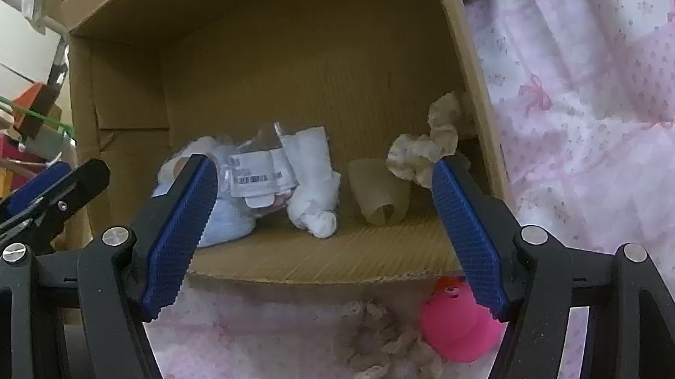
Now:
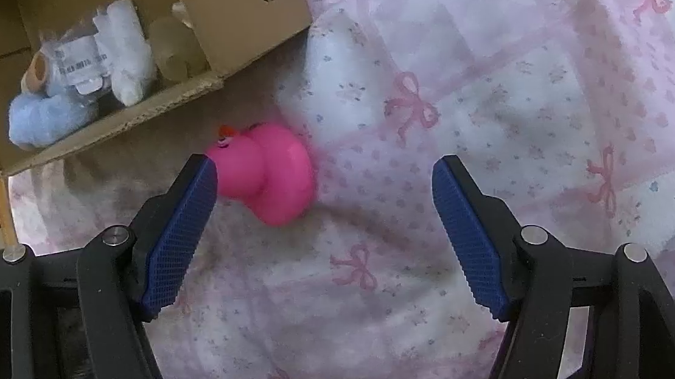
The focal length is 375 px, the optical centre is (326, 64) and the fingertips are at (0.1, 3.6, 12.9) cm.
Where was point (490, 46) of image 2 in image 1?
[656, 229]
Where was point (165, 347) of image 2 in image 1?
out of view
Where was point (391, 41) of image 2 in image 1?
[592, 222]
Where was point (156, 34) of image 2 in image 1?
[360, 174]
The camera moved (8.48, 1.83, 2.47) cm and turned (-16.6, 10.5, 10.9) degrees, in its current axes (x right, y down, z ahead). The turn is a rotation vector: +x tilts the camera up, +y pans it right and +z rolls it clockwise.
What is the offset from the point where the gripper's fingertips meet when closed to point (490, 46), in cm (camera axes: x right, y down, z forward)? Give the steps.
Same point in image 1: (656, 229)
Lens distortion: too large to triangulate
Depth by eye ≈ 13.6 cm
Right of the camera ≈ 6.4 cm
Down from the camera ≈ -0.7 cm
Offset = (right, down, depth) − fingertips = (6.4, -0.7, 13.6) − (0.1, 3.6, 12.9) = (6.3, -4.3, 0.7) cm
If I closed now, would that point be between the fingertips? no
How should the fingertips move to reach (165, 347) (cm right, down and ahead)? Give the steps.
Same point in image 1: out of view, so can't triangulate
Depth by eye ≈ 18.8 cm
Right of the camera ≈ -11.3 cm
Down from the camera ≈ 19.8 cm
Offset = (right, down, depth) − fingertips = (-11.3, 19.8, 18.8) − (0.1, 3.6, 12.9) = (-11.4, 16.2, 5.9) cm
If I closed now, would that point be between the fingertips? no
